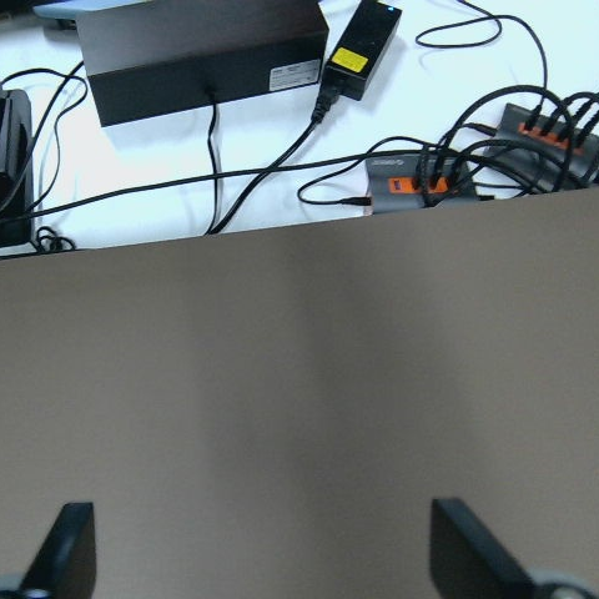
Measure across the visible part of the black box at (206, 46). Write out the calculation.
Actual size: about 21.2 cm
Edges: (86, 71), (326, 23)
Apparent size = sqrt((326 - 86)^2 + (71 - 23)^2) = 245 px
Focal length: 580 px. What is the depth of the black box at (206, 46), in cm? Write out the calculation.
Depth = focal length * actual size / apparent size = 580 * 21.2 / 245 = 50.2 cm
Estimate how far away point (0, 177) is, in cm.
44.5
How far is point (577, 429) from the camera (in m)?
0.37
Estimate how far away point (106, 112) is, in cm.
51.3
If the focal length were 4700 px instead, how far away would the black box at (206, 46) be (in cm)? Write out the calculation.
Depth = focal length * actual size / apparent size = 4700 * 21.2 / 245 = 406.7 cm
